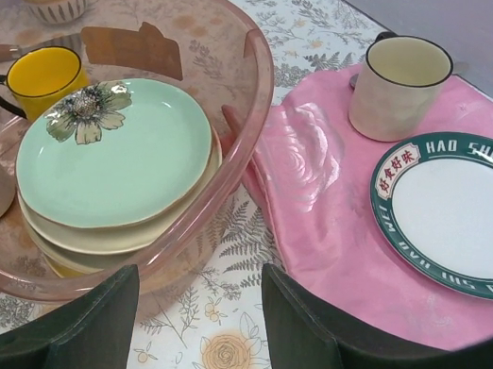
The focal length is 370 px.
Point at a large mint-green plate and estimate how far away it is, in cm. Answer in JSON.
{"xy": [119, 150], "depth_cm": 38.1}
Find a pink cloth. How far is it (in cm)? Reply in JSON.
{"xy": [312, 165], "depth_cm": 42.4}
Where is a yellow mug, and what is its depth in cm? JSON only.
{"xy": [49, 73], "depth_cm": 44.1}
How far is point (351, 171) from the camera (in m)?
0.413
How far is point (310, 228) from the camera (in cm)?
37.7
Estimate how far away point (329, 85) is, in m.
0.473
